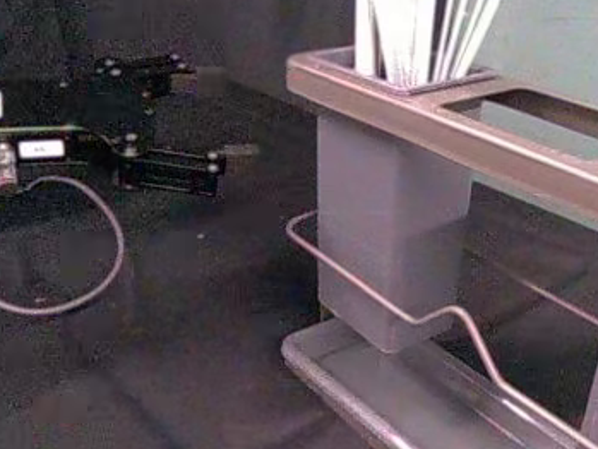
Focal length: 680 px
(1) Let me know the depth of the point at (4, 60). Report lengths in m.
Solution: The camera is 0.740 m from the point at (4, 60).
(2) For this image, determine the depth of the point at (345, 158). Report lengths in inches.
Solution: About 11.2 in.
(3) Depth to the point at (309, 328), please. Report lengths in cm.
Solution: Depth: 35.8 cm.
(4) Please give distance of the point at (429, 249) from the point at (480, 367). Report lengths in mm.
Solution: roughly 110 mm
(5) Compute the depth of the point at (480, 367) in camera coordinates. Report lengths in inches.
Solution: 14.2 in, roughly.
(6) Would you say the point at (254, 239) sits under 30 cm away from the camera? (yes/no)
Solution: no
